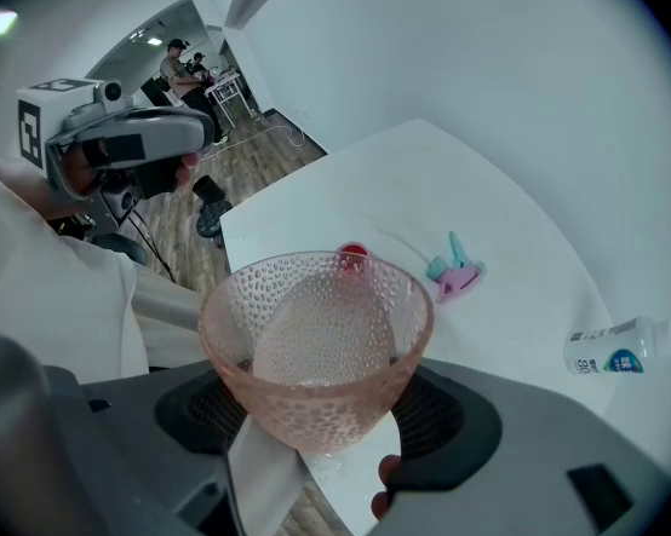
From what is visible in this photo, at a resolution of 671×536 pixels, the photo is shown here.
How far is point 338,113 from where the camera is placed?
2.912 ft

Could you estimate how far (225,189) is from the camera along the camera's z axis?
1.685 meters

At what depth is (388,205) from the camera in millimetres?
319

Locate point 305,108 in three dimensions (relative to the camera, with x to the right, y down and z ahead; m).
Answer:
(-0.230, -1.358, 1.255)

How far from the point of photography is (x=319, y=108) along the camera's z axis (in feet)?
3.463

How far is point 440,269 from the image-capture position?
0.245 meters

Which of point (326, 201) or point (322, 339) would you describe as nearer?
point (322, 339)

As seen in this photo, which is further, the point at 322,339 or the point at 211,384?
the point at 322,339

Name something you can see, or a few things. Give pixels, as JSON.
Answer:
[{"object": "pink dimpled glass cup", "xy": [315, 346]}]

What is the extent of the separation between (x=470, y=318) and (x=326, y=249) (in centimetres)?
24.3

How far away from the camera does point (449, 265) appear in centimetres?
25.4

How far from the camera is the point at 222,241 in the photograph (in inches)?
54.12

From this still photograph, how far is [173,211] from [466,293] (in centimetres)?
282.7

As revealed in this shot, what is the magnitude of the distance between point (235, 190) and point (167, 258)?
3.341 ft

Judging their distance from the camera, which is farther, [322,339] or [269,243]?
[269,243]

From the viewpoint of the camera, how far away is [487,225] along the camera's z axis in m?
0.269

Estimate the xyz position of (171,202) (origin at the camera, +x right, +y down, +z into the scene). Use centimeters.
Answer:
(-222.8, -90.6, 189.1)

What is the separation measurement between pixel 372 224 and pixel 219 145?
317.4 centimetres
